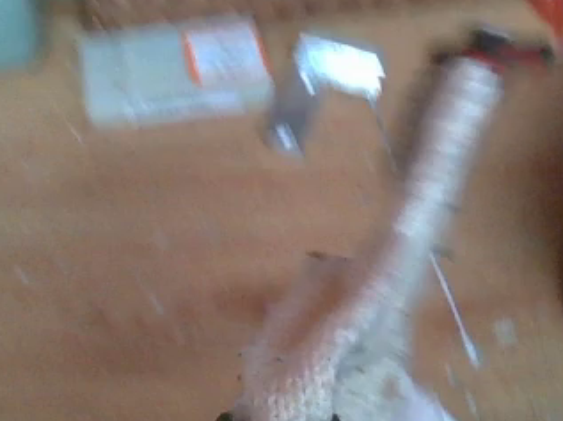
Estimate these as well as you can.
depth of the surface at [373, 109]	38 centimetres.
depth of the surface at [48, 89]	37 centimetres.
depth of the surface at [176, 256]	32 centimetres.
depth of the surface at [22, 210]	33 centimetres.
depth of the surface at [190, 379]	29 centimetres.
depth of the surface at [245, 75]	36 centimetres.
